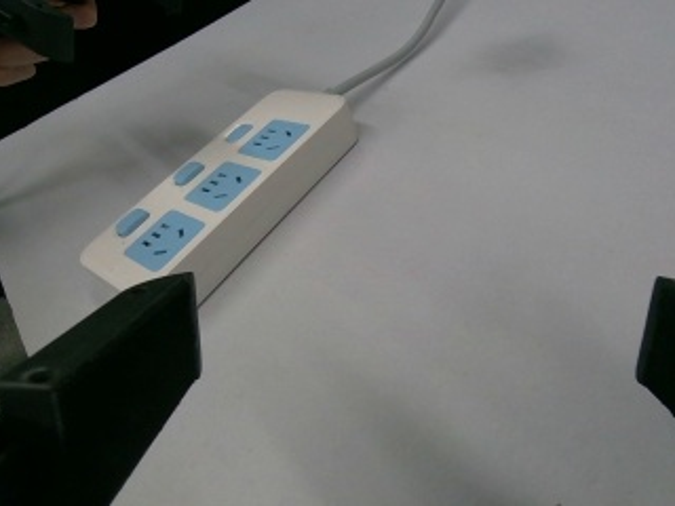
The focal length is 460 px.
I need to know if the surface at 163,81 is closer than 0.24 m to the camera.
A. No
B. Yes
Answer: A.
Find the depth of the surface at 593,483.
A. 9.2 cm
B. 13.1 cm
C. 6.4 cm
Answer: B.
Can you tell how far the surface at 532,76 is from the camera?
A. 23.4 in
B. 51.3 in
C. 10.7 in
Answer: C.
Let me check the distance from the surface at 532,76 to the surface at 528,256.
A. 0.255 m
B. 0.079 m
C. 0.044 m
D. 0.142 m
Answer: D.
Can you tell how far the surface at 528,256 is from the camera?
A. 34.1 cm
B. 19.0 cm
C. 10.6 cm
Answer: B.
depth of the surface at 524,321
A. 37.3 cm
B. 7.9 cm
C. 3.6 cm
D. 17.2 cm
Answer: D.
